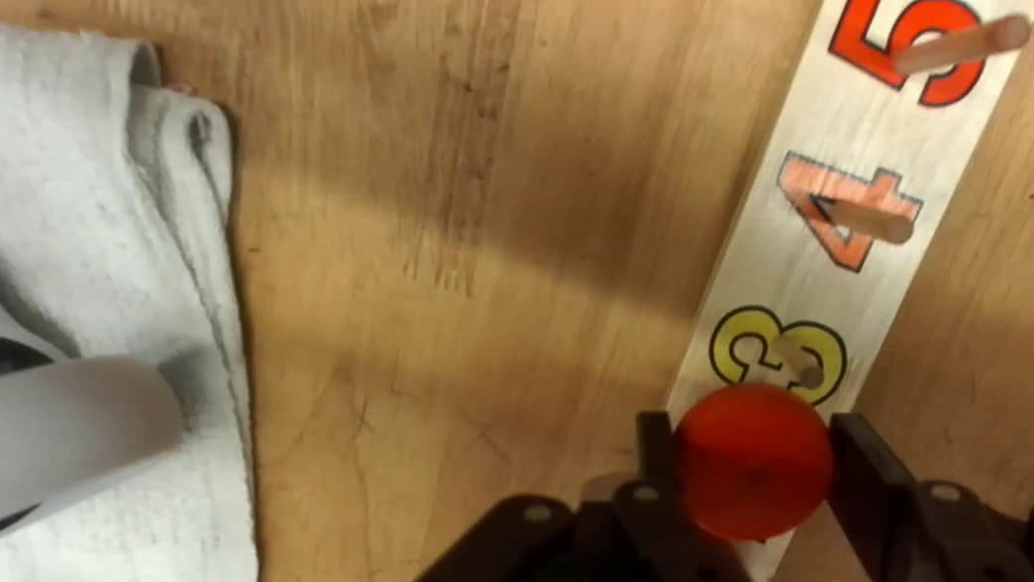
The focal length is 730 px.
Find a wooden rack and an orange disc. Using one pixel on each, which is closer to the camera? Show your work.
Wooden rack: pixel (777, 282), depth ≈ 21.5 cm
Orange disc: pixel (755, 460), depth ≈ 15.9 cm
Depths: 15.9 < 21.5
Answer: orange disc
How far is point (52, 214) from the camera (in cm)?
20.2
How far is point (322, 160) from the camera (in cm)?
21.0
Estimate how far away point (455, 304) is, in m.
0.22
